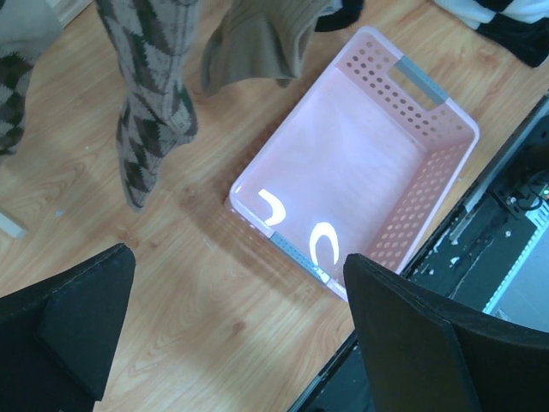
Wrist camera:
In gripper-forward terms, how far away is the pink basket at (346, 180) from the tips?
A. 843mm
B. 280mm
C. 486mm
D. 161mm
B. 280mm
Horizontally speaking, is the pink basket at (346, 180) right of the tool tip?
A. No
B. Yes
B. Yes
